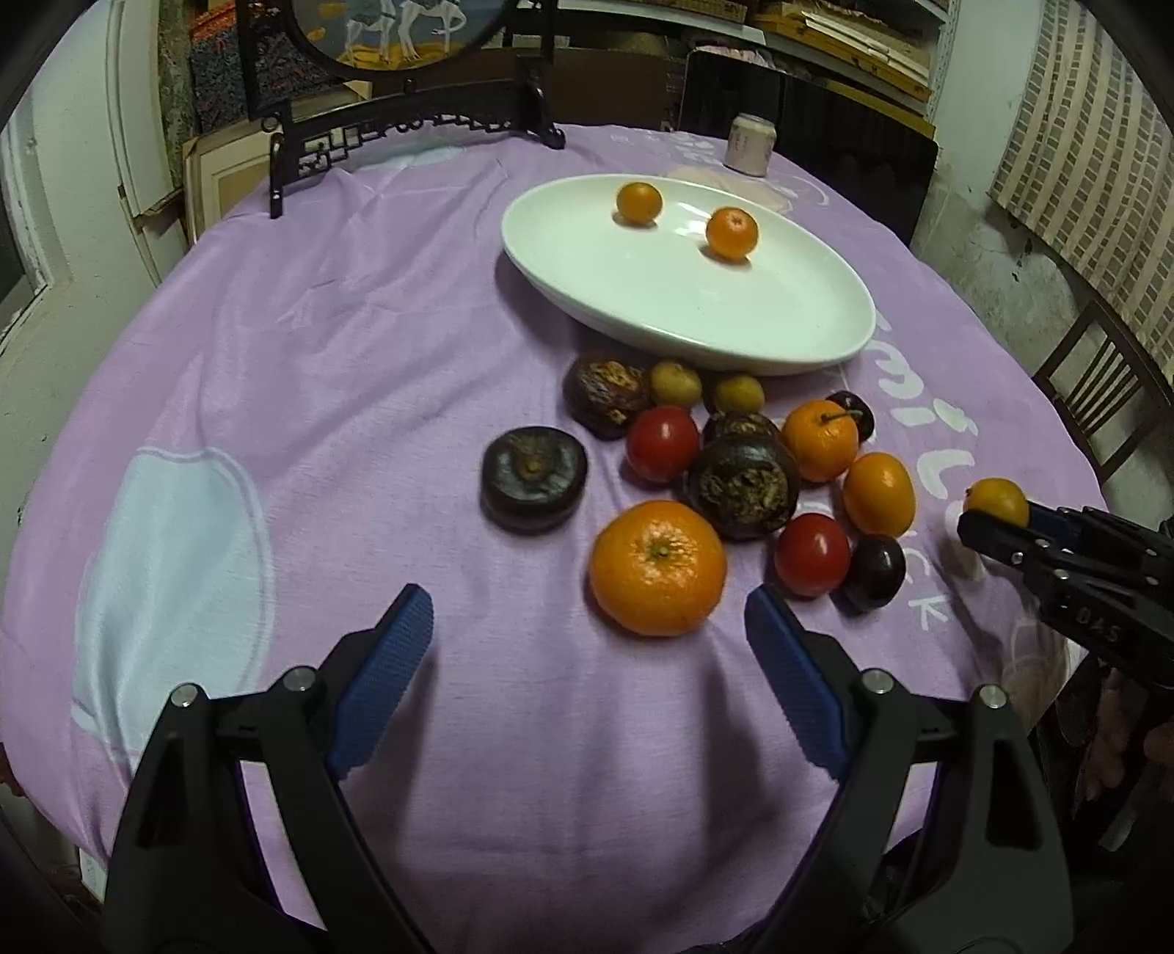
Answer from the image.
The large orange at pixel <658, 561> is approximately 4.2cm in width.
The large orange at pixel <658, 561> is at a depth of 13.1cm.
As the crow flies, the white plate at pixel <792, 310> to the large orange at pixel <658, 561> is 23.3cm.
